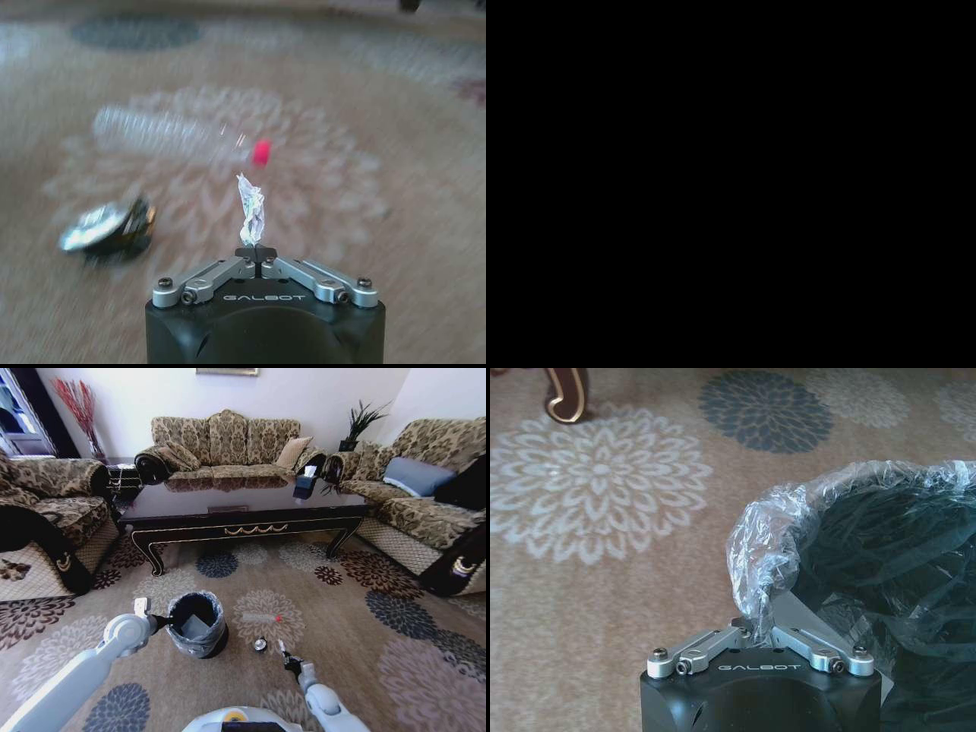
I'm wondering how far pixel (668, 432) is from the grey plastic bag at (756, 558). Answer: around 64.2 cm
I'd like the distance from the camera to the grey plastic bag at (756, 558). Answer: around 16.7 cm
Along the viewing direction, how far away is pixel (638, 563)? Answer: around 52.2 cm
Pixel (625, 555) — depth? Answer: around 52.6 cm
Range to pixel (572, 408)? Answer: around 64.3 cm
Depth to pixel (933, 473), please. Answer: around 19.4 cm
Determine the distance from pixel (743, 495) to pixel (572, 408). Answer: around 41.6 cm
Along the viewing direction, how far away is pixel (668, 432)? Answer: around 71.1 cm
